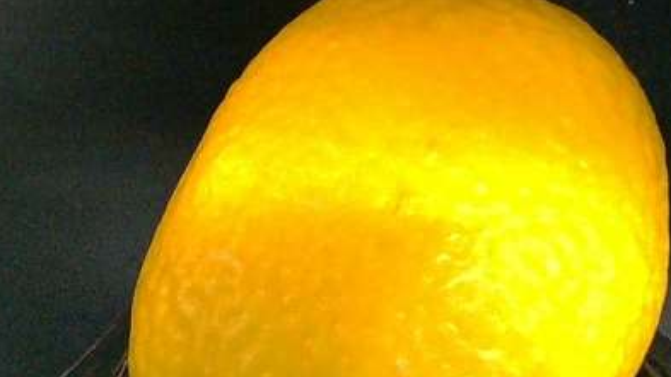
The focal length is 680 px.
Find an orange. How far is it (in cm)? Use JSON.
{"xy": [403, 284], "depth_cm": 6.3}
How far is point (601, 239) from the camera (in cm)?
6.7
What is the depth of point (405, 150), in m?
0.065
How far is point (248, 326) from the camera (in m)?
0.064
